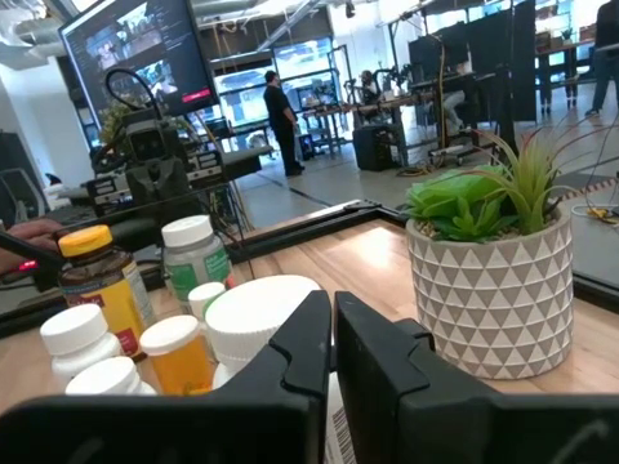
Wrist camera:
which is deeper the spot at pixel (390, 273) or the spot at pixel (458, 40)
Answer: spot at pixel (458, 40)
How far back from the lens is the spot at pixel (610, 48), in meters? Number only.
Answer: 2.90
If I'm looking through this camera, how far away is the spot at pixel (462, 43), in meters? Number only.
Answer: 4.66
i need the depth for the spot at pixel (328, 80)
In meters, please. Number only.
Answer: 5.78
